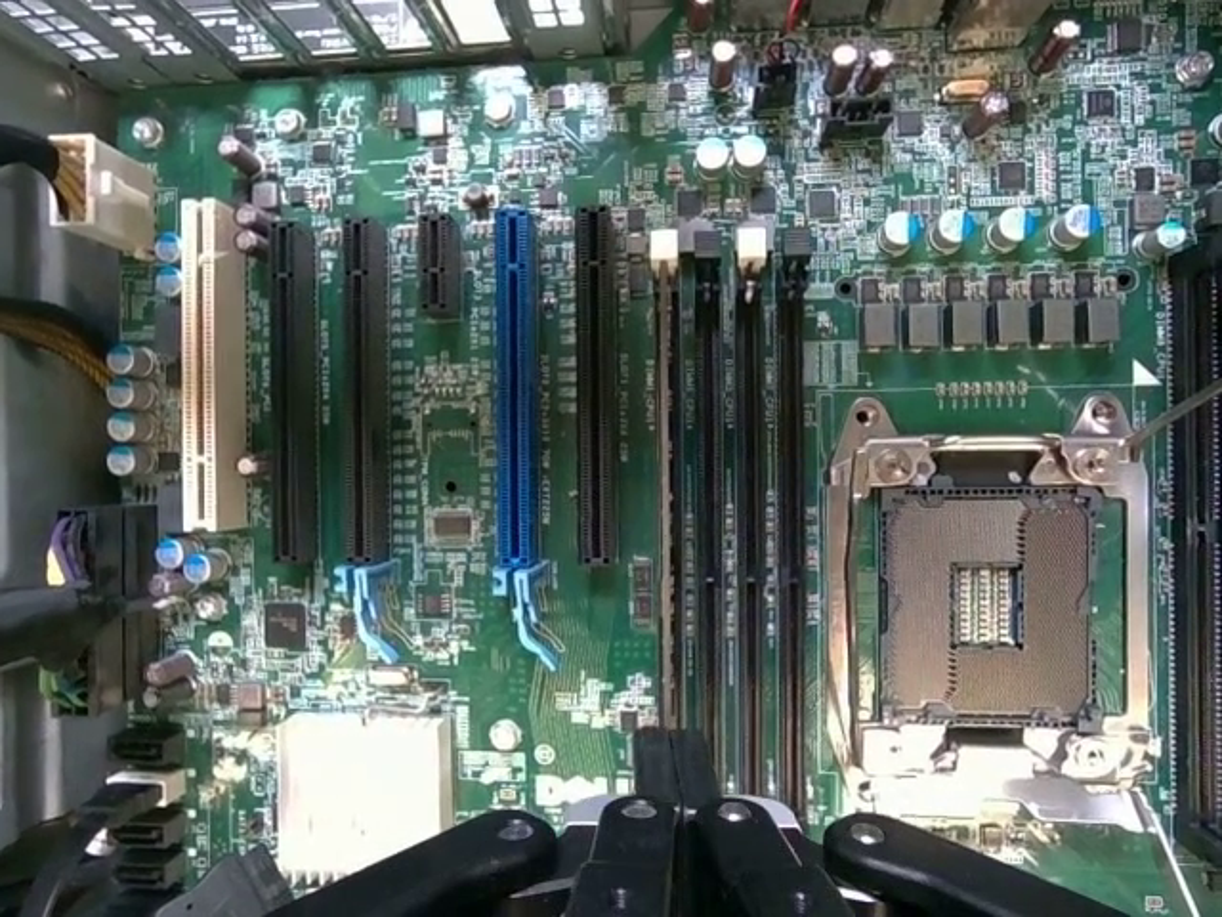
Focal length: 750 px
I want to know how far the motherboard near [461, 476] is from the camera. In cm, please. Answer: approx. 20.2 cm
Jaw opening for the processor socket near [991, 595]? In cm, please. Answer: approx. 7.8 cm
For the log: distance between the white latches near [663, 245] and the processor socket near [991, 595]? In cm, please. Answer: approx. 11.8 cm
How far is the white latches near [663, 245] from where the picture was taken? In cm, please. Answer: approx. 17.7 cm
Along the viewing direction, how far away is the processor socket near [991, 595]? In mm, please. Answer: approx. 186 mm
